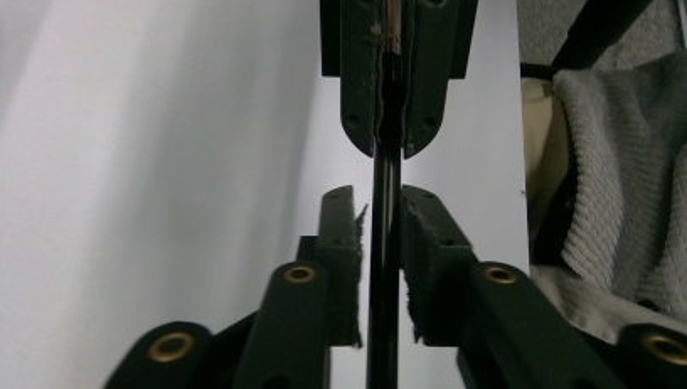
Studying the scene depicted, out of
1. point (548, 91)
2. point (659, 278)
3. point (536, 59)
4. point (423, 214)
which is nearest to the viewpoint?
point (423, 214)

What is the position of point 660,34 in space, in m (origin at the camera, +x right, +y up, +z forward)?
(0.928, 0.468, 1.057)

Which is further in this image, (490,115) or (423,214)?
(490,115)

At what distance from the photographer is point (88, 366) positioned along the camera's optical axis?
0.556 feet

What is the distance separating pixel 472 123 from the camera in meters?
0.208

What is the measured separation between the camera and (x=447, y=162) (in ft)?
0.660

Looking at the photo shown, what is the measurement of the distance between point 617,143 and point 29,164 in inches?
16.10

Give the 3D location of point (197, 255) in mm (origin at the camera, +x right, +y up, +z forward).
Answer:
(-73, -31, 184)

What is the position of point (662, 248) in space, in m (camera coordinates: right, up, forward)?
(0.228, -0.039, 0.258)

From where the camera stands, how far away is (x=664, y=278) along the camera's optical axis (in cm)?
23.4

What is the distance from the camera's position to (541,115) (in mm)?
319

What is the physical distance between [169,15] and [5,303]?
17.3 centimetres

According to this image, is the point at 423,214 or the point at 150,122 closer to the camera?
the point at 423,214

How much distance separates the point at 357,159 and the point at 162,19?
143 millimetres

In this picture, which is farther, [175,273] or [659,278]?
[659,278]

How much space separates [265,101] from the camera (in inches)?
8.07

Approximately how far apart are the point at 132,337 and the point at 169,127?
0.108 m

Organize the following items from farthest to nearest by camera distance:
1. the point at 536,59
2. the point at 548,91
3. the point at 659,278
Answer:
the point at 536,59 > the point at 548,91 > the point at 659,278

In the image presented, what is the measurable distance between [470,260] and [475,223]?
0.128 meters

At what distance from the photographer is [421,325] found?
8.1 cm

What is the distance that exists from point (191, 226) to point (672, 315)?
0.293 metres

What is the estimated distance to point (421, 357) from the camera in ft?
0.579

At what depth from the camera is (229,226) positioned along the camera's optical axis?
0.616 feet
